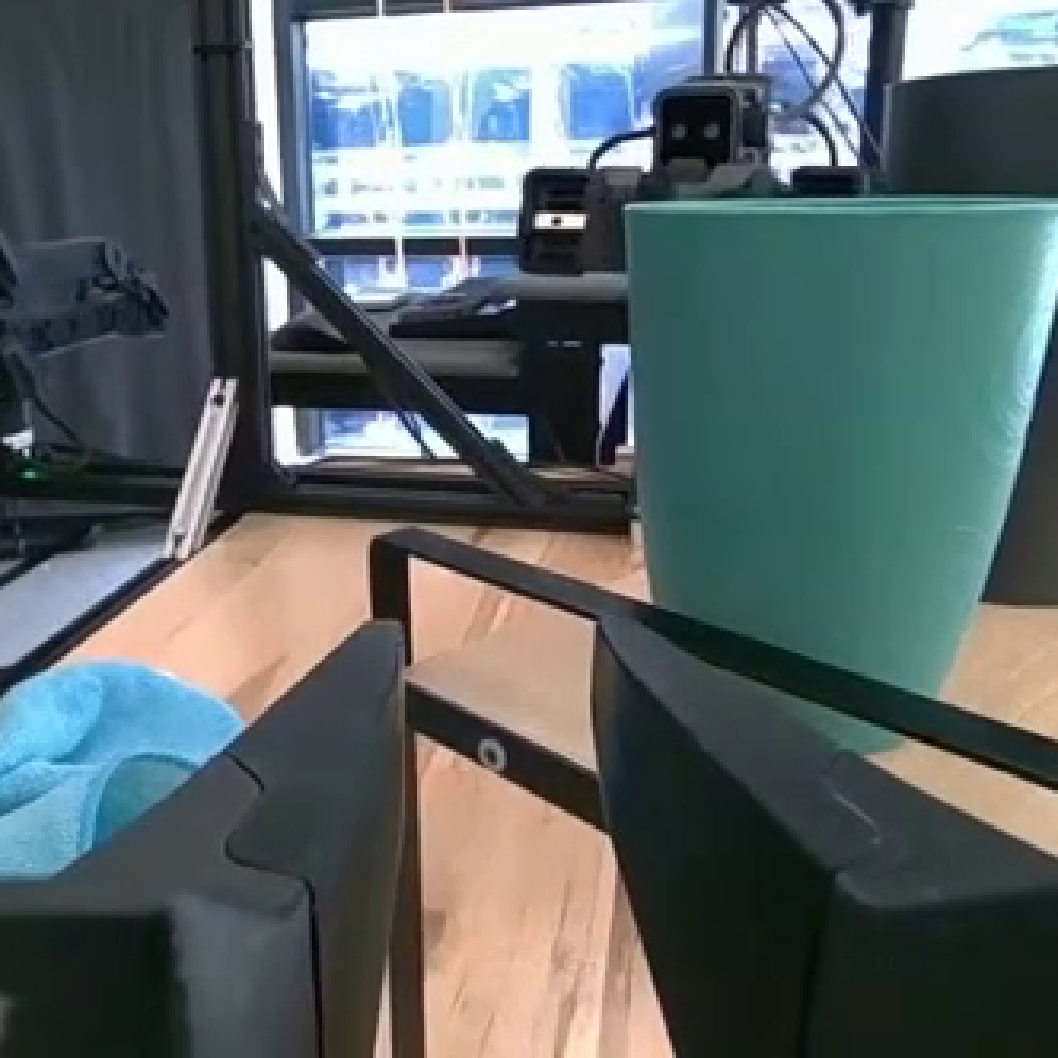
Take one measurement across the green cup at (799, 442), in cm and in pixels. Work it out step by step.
Actual size ≈ 6.7 cm
Edge pixels: (637, 439), (1022, 448)
Size in pixels = √((1022 - 637)² + (448 - 439)²) = 385 px
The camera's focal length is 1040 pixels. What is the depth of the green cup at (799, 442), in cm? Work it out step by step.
Distance = focal length × actual size / size in pixels = 1040 × 6.7 / 385 = 18.1 cm
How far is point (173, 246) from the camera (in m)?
3.581
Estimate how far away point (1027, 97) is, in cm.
22.7
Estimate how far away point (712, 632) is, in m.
0.186
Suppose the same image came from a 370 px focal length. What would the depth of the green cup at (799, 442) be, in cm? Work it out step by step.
Distance = focal length × actual size / size in pixels = 370 × 6.7 / 385 = 6.4 cm
